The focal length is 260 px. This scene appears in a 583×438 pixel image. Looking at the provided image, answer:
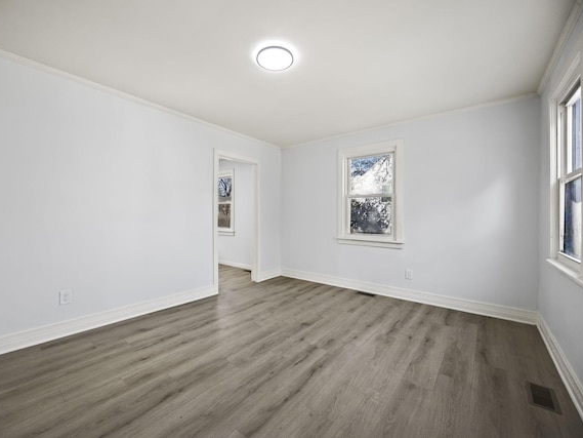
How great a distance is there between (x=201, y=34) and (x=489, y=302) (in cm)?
409

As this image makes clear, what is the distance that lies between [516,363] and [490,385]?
1.64ft

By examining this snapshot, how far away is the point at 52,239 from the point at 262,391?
7.86 ft

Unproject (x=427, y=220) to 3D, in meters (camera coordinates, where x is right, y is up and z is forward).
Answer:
(1.85, -0.02, 3.70)

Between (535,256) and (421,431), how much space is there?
2.62 m

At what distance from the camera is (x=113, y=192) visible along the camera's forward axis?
288 cm

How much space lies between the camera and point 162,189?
3.35 metres

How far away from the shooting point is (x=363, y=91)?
9.68ft

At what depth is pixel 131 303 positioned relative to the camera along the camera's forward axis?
304cm

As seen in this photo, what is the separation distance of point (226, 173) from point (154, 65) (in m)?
3.72

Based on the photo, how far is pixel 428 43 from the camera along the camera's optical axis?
2146mm

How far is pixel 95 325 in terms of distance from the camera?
8.97 ft

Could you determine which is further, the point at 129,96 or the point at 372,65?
the point at 129,96

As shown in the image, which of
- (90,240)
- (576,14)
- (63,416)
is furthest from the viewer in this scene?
(90,240)

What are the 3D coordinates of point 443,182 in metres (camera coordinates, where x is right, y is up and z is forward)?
(1.99, 0.49, 3.58)

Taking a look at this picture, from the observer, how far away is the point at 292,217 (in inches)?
204

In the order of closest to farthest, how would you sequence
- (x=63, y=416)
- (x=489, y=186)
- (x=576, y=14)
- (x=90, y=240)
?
(x=63, y=416), (x=576, y=14), (x=90, y=240), (x=489, y=186)

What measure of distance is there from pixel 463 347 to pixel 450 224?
1596 mm

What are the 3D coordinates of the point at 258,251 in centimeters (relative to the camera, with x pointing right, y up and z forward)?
(-61, -60, 484)

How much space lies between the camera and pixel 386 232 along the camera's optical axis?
4.17m

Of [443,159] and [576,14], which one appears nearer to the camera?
[576,14]

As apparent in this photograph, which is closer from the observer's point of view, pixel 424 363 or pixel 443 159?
pixel 424 363

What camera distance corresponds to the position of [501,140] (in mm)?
3216
